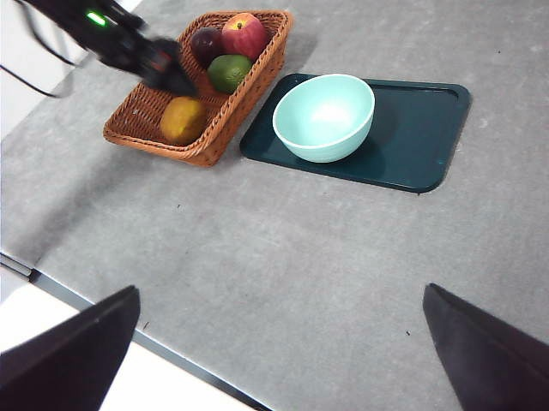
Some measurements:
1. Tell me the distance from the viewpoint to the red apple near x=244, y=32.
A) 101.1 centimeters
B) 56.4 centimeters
B)
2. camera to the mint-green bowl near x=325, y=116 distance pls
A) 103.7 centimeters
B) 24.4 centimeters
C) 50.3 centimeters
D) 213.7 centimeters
C)
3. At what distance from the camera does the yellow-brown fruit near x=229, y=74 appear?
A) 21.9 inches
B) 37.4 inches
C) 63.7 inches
A)
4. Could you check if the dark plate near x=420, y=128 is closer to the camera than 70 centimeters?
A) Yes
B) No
A)
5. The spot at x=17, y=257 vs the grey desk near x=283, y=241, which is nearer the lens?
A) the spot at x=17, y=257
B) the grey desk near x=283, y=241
B)
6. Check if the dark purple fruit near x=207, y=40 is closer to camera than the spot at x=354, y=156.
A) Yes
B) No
B)
